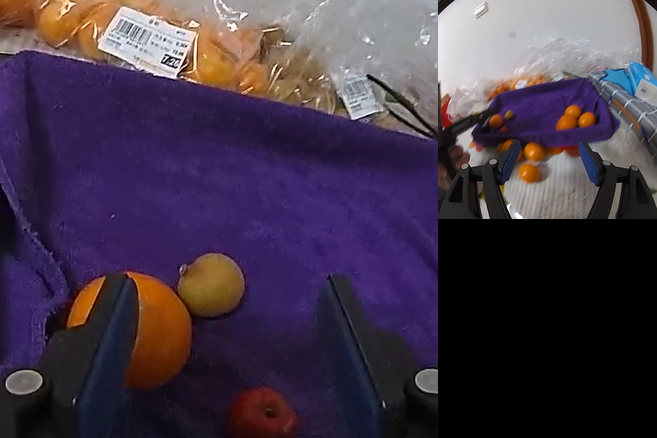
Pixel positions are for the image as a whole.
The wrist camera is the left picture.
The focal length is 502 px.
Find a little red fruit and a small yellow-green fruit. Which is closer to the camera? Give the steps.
Little red fruit: at (263, 419), depth ≈ 14.6 cm
Small yellow-green fruit: at (210, 284), depth ≈ 18.4 cm
Depths: 14.6 < 18.4
Closer: little red fruit
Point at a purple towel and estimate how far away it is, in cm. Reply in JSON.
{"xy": [237, 181], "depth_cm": 27.2}
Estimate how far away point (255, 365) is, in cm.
18.1
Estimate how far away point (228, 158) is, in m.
0.280
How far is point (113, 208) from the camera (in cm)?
22.1
